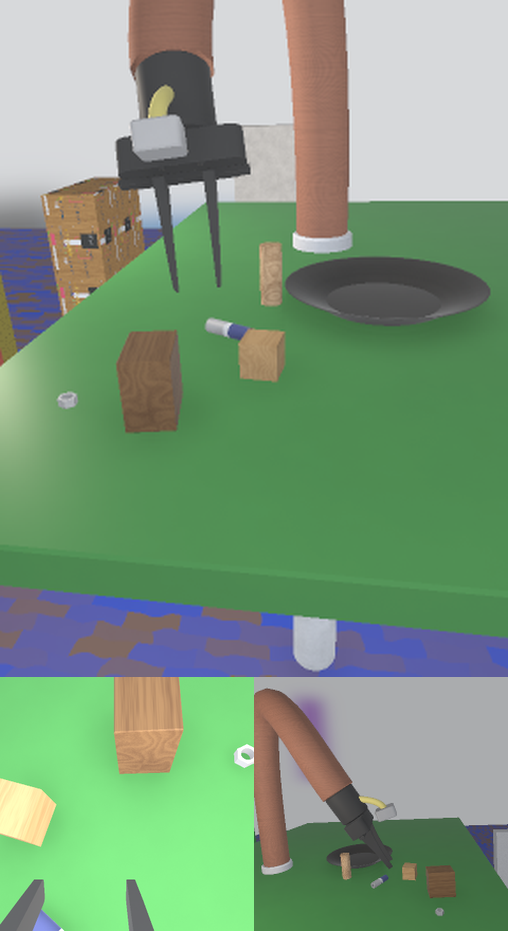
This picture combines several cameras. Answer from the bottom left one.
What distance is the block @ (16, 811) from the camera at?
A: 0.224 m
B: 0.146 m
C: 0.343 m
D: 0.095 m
B: 0.146 m
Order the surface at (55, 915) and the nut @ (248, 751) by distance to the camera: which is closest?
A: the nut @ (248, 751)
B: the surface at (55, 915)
B: the surface at (55, 915)
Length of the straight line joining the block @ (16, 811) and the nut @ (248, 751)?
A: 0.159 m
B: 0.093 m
A: 0.159 m
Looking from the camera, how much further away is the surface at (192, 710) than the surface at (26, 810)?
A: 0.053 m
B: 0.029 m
A: 0.053 m
